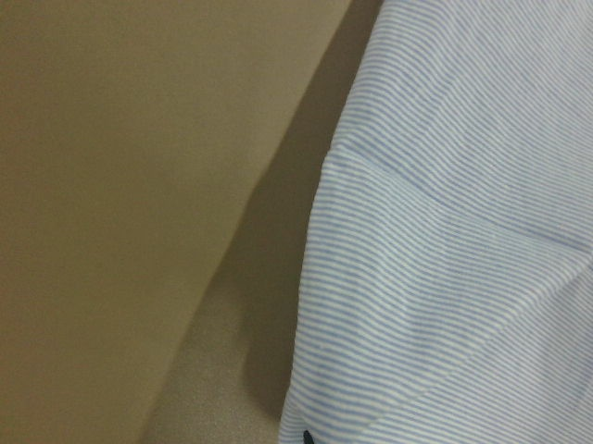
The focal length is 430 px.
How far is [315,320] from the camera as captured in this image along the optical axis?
0.171m

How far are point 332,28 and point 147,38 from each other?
8.7cm

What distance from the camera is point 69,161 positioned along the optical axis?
6.82 inches

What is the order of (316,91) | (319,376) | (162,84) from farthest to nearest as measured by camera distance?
(316,91) → (162,84) → (319,376)

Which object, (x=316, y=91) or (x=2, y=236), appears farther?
(x=316, y=91)

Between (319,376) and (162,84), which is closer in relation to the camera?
(319,376)

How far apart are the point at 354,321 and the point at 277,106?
10.5cm

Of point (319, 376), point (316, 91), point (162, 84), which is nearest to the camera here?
point (319, 376)

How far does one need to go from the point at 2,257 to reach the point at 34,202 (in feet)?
0.082

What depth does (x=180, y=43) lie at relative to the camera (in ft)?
0.606

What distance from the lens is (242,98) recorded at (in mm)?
198

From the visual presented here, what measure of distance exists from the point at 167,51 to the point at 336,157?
0.085 meters

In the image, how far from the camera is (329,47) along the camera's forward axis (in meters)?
0.211

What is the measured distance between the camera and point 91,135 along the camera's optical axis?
175 millimetres

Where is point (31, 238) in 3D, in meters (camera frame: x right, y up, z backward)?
(-0.106, -0.005, -0.172)

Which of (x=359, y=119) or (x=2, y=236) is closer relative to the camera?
(x=2, y=236)

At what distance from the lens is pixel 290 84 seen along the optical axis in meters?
0.206

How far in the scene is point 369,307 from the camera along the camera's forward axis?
0.563 feet

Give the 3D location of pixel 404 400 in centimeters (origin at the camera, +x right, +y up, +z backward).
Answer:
(4.3, -7.1, -17.4)

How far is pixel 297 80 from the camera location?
0.679ft

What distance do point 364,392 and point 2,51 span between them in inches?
7.43

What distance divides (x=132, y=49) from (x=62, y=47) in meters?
0.026

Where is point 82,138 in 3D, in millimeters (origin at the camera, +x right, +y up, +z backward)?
(-87, 35, -174)
